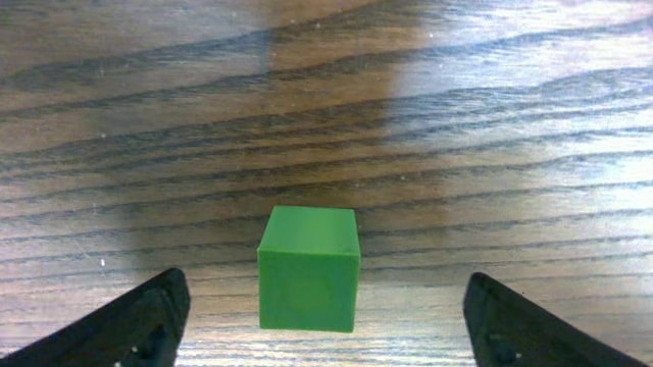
(1) is the green cube over 5 cm wide
A. Yes B. No
Solution: B.
(2) Depth of the green cube from the viewer?
A. 8.4 cm B. 15.8 cm
Solution: A.
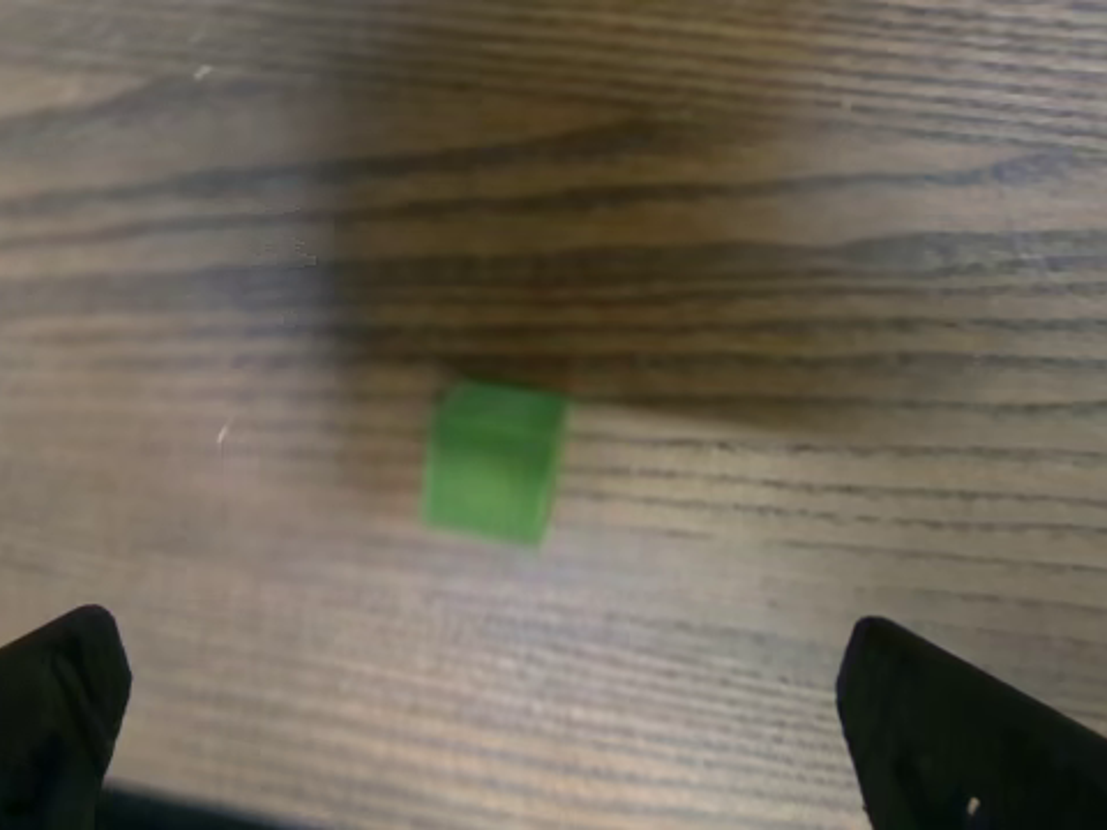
(3) Depth of the small green cube from the viewer?
A. 15.0 cm B. 28.2 cm
Solution: A.
